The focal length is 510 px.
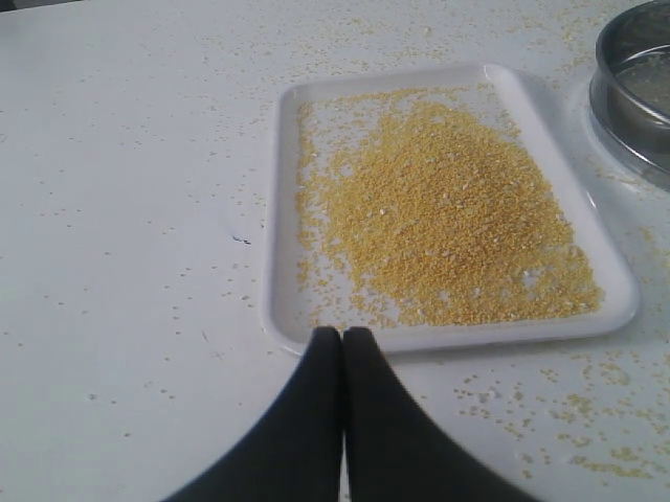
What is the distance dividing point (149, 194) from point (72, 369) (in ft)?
0.449

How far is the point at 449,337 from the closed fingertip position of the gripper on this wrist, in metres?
0.155

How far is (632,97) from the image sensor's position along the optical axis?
31.5cm

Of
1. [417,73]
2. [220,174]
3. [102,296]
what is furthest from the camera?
[417,73]

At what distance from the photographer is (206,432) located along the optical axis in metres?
0.244

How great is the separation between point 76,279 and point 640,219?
0.342m

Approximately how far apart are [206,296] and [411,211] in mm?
136

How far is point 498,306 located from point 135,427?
0.629 feet

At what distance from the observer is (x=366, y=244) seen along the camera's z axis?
31.2 centimetres

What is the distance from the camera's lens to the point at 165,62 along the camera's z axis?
0.510 meters

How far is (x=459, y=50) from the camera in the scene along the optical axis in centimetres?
47.5

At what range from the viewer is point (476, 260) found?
29.5cm

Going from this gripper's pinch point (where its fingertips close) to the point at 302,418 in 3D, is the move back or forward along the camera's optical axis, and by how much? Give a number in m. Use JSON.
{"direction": "back", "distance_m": 0.041}

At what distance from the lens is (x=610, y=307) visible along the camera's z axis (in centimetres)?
26.7

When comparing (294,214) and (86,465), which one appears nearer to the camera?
(86,465)

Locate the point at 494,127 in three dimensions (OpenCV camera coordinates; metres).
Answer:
(0.119, -0.075, 0.383)

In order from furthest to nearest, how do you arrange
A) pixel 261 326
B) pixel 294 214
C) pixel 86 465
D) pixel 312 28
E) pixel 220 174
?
pixel 312 28
pixel 220 174
pixel 294 214
pixel 261 326
pixel 86 465

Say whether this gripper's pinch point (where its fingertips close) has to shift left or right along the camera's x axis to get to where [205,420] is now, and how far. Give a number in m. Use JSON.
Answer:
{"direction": "left", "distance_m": 0.063}

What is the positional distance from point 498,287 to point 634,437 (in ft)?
0.298

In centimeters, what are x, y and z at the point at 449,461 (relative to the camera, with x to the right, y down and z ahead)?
(1.5, 3.0, 6.7)

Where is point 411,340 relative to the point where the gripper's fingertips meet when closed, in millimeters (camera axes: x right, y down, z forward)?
(39, 26, 145)

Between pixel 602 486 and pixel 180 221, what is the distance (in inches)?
10.78

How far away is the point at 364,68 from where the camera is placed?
46.7cm

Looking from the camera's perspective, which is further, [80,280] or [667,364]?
[80,280]

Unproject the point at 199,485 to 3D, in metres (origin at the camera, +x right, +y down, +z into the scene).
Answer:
(-0.016, 0.031, 0.062)

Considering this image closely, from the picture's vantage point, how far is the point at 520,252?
0.297m

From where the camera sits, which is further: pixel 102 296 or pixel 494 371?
pixel 102 296
